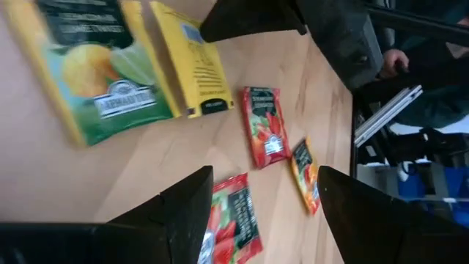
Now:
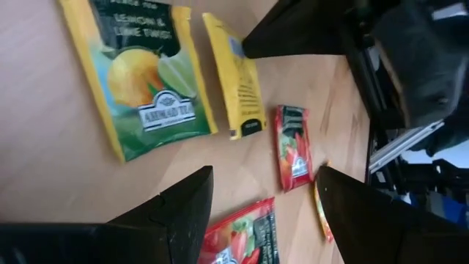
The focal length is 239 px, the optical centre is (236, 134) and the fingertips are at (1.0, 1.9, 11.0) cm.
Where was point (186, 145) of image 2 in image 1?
[150, 129]
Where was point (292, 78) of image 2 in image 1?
[259, 59]
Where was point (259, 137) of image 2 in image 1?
[226, 118]
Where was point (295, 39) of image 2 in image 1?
[249, 18]
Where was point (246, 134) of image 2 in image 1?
[208, 113]
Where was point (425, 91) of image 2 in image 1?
[342, 53]
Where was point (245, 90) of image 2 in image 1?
[203, 72]
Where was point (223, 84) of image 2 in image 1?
[177, 68]
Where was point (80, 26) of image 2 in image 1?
[27, 28]
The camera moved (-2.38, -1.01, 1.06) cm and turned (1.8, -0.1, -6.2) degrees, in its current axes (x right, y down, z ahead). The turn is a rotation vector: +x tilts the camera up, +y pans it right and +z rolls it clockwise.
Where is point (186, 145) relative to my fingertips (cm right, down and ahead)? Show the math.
In image 1: (150, 129)
Lens distortion: small
Without the rotation = (150, 129) rotated by (-1.8, 0.1, 6.2) degrees = (151, 127)
Disparity in x = 151 - 186 = -35 px
Pixels from centre = 151 - 236 = -85 px
Depth = (focal length * move right - pixels from centre * move ahead) / disparity = (239 * (-2.38) - (-85) * 1.06) / (-35) = (-568.82 - (-90.1)) / (-35) = -478.72 / (-35) = 13.7 cm
Right of the camera = (x - centre x) * depth / focal length = (186 - 236) * 13.7 / 239 = -2.9 cm
Down from the camera = (y - centre y) * depth / focal length = (145 - 134) * 13.7 / 239 = 0.6 cm
From the fingertips = (right, down, depth) - fingertips = (-2.9, 0.6, 13.7) - (1.0, 1.9, 11.0) = (-3.9, -1.3, 2.7) cm
Between the fingers? no
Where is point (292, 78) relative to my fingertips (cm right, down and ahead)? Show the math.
In image 1: (259, 59)
Lens distortion: small
Without the rotation = (259, 59) rotated by (-1.8, 0.1, 6.2) degrees = (267, 70)
Disparity in x = 267 - 292 = -25 px
Pixels from centre = 267 - 236 = 31 px
Depth = (focal length * move right - pixels from centre * move ahead) / disparity = (239 * (-2.38) - 31 * 1.06) / (-25) = (-568.82 - 32.86) / (-25) = -601.68 / (-25) = 24.1 cm
Right of the camera = (x - centre x) * depth / focal length = (292 - 236) * 24.1 / 239 = 5.6 cm
Down from the camera = (y - centre y) * depth / focal length = (78 - 134) * 24.1 / 239 = -5.6 cm
From the fingertips = (right, down, depth) - fingertips = (5.6, -5.6, 24.1) - (1.0, 1.9, 11.0) = (4.6, -7.5, 13.1) cm
Between the fingers? no
